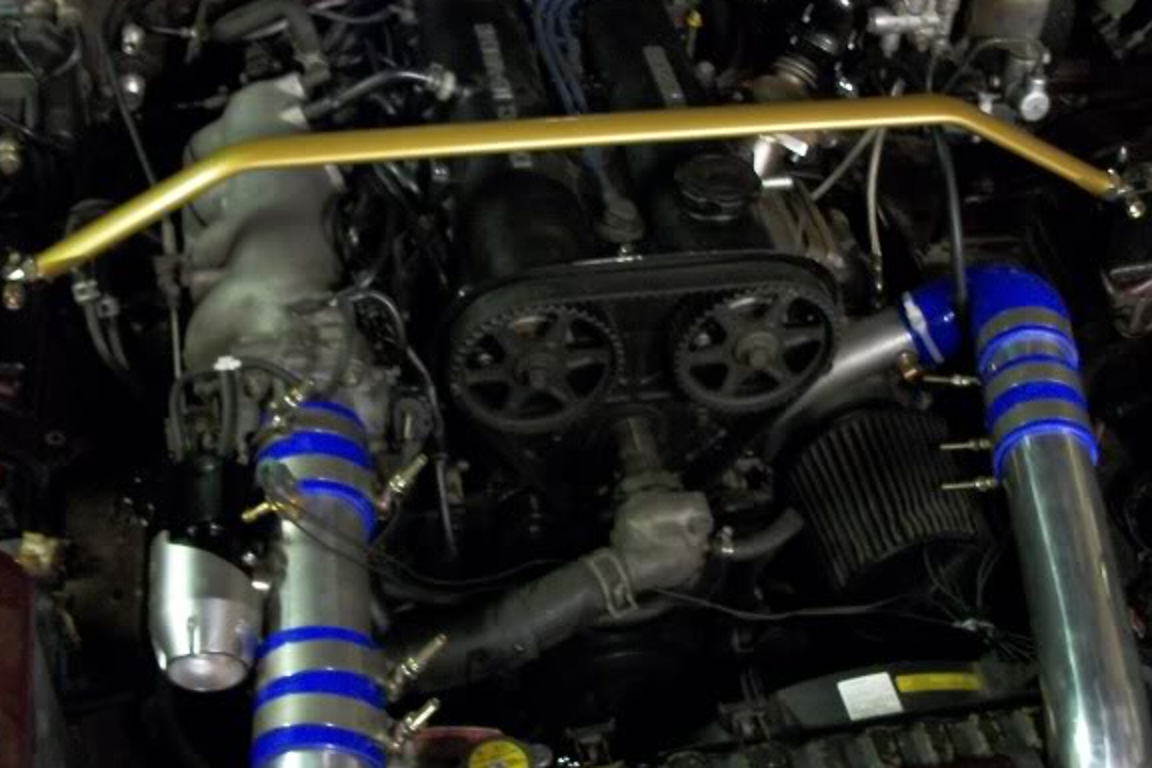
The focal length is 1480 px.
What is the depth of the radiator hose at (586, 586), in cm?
96.4
